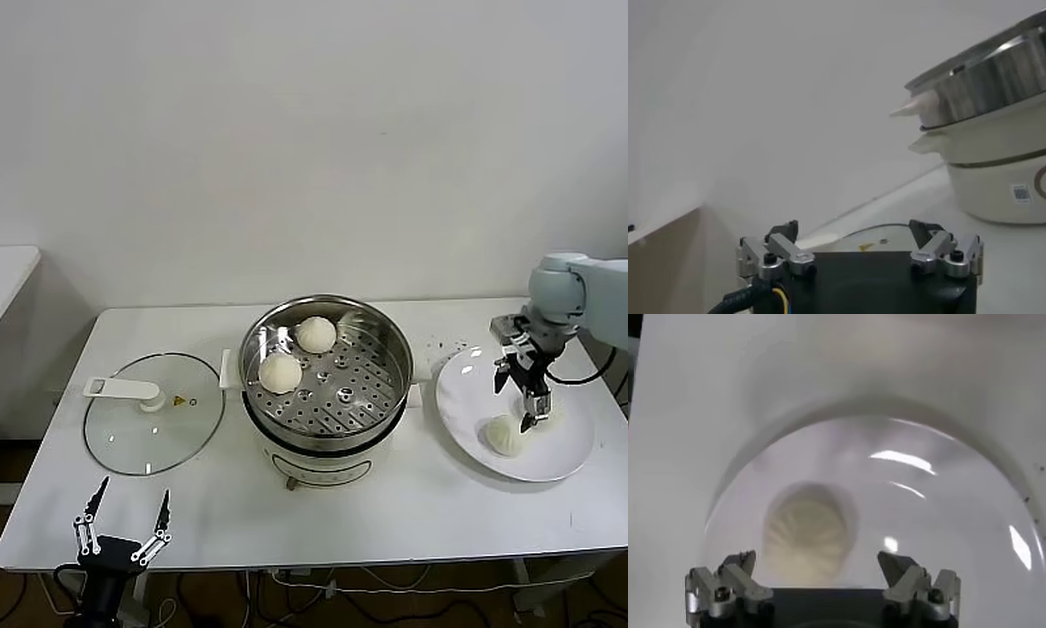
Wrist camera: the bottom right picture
Estimate depth: the spot at pixel column 739, row 468.
Answer:
313mm
Estimate depth: the plate seen at column 975, row 497.
Answer:
297mm
Estimate depth: the spot at pixel column 962, row 614.
Answer:
313mm
Estimate depth: the spot at pixel column 757, row 533.
Answer:
299mm
Estimate depth: the spot at pixel column 632, row 531.
Answer:
313mm
Estimate depth: the spot at pixel column 786, row 465.
Answer:
290mm
